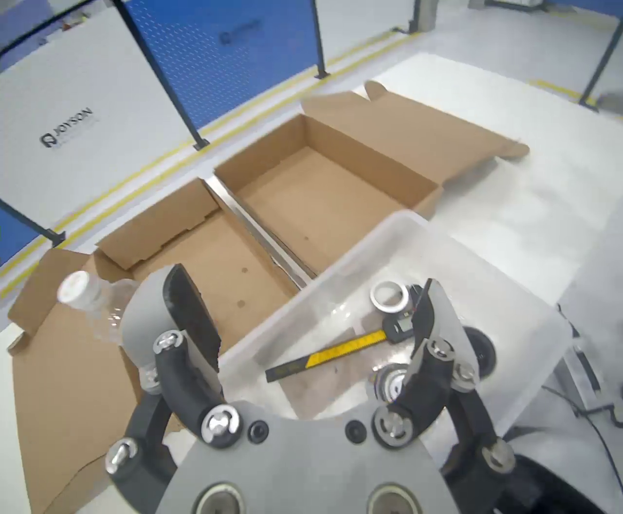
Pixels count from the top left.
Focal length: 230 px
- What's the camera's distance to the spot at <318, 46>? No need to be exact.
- Somewhere near 214 cm.
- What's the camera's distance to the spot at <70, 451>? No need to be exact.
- Somewhere near 26 cm.
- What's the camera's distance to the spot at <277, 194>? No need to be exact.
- Somewhere near 45 cm.
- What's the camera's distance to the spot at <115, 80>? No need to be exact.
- Somewhere near 151 cm.
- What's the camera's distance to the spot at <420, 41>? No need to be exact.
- Somewhere near 230 cm.
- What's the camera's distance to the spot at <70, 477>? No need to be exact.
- Somewhere near 25 cm.
